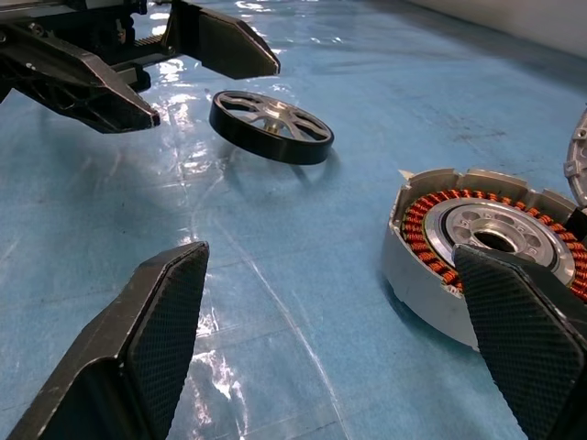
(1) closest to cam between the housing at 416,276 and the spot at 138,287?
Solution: The spot at 138,287
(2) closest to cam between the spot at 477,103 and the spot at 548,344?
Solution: The spot at 548,344
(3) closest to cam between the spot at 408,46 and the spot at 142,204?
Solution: The spot at 142,204
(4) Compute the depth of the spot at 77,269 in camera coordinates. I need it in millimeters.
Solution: 162 millimeters
